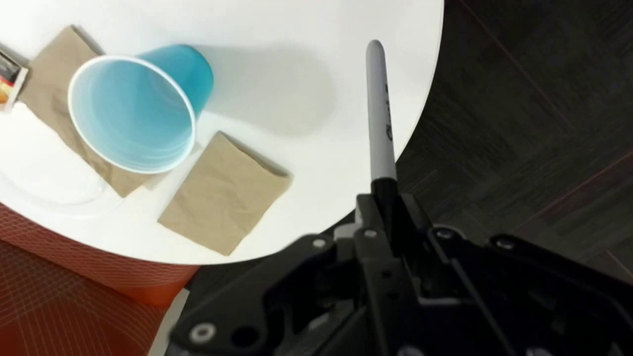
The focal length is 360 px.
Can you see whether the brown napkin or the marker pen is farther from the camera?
That's the brown napkin.

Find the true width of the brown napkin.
Roughly 10.7 centimetres.

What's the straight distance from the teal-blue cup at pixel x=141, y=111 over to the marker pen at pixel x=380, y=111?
Just about 25.6 centimetres.

